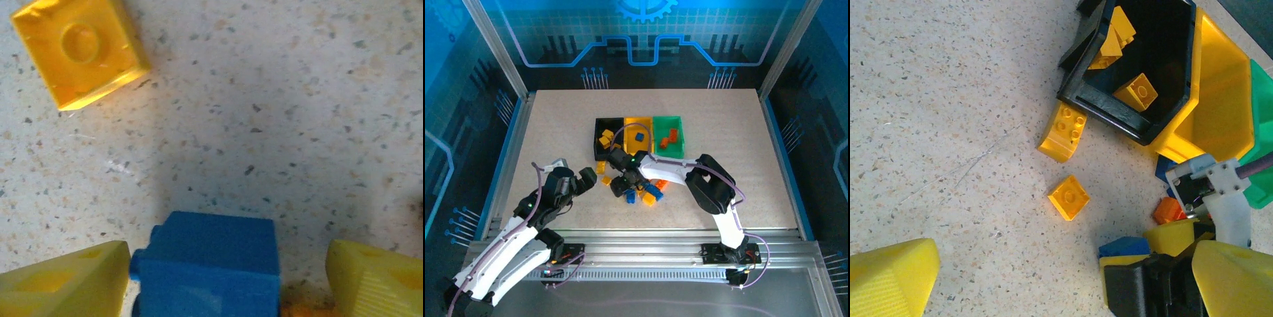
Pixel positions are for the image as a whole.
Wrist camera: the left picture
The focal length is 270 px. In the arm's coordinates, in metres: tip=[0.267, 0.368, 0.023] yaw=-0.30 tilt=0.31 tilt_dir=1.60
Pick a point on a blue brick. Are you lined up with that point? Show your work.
Blue brick: pixel (209, 268)
Where the gripper would land: (227, 254)
Gap right in the image ≈ -0.003 m
Gap up in the image ≈ 0.006 m, after correcting for the viewing angle (in raw pixels, the point is below the landing spot)
Image right, in the arm's axes = (cos(yaw), sin(yaw)) = (cos(-0.30), sin(-0.30)) = (0.955, -0.296)
Image up, in the arm's axes = (-sin(yaw), cos(yaw)) = (0.296, 0.955)
Move = gap right * image right + gap up * image up = -0.003 * (0.955, -0.296) + 0.006 * (0.296, 0.955) = (-0.001, 0.007) m
Goal = tip + move = (0.267, 0.368) + (-0.001, 0.007) = (0.266, 0.375) m
Distance to move = sqrt((-0.001)^2 + 0.007^2) = 0.007 m
Lined up (within 0.02 m)? 0.007 < 0.02, so yes
